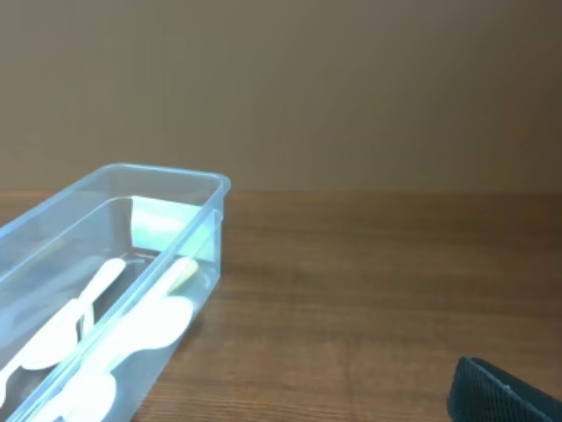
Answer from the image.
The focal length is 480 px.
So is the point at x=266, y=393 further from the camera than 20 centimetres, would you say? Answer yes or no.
Yes.
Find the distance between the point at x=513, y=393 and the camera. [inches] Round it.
3 inches.
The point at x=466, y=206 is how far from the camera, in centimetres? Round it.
61 centimetres.
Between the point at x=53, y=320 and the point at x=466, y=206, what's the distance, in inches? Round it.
19 inches.
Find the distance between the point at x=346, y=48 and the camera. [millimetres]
551 millimetres.
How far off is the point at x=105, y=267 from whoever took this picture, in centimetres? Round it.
44 centimetres.
